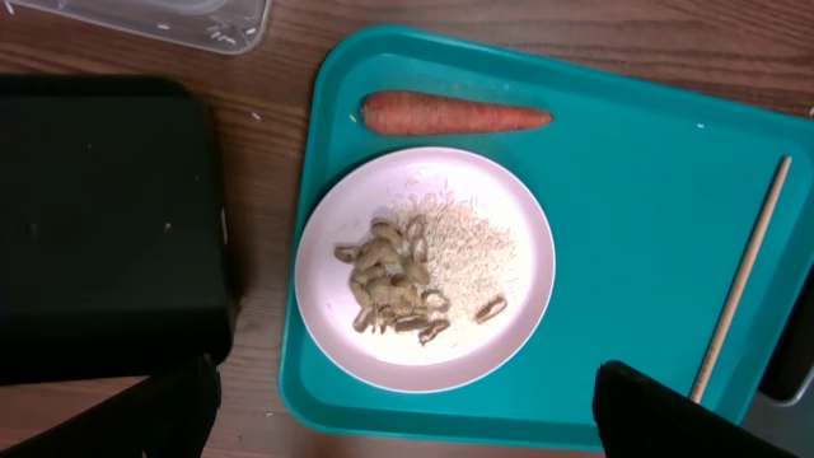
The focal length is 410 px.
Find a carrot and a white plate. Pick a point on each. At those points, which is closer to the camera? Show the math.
Carrot: at (405, 113), depth ~ 25.5 cm
White plate: at (420, 172), depth ~ 28.4 cm
Depths: 25.5 < 28.4
Closer: carrot
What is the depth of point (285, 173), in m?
0.285
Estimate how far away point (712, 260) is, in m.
0.341
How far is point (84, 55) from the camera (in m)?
0.252
